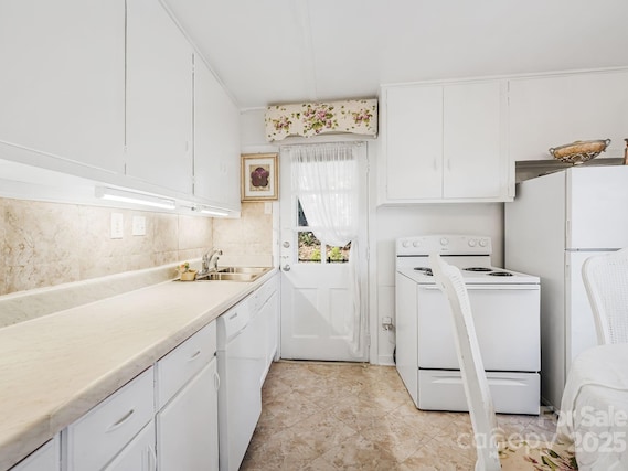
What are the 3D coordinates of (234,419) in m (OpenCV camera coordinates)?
(-0.38, 0.88, 1.39)

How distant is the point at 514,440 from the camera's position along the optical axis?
3.63 ft

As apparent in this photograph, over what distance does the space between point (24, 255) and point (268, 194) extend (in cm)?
200

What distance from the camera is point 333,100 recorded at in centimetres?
278

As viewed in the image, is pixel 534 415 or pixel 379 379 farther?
pixel 379 379

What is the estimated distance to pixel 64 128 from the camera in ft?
2.86

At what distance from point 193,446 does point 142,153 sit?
46.8 inches

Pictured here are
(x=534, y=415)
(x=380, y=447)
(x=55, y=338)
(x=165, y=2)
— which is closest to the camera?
(x=55, y=338)

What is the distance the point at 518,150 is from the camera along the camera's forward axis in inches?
96.3

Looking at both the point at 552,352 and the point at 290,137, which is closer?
the point at 552,352

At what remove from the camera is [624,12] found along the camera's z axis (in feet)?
5.76

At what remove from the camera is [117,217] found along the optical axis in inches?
63.5

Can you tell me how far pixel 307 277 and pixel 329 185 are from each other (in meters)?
0.93

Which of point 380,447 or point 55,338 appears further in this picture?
point 380,447

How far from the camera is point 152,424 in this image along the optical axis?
0.85m

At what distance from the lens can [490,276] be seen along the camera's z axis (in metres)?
2.24

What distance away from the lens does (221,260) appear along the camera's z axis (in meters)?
2.92

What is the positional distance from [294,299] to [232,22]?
228 cm

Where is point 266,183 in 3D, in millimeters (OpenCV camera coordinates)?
(-481, -516, 2936)

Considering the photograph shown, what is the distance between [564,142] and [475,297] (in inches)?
57.0

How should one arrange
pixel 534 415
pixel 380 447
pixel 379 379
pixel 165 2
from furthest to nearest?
pixel 379 379 > pixel 534 415 > pixel 380 447 > pixel 165 2

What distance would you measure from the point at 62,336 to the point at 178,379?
0.39 m

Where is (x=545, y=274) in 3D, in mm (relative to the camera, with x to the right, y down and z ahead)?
(1653, 278, 2220)
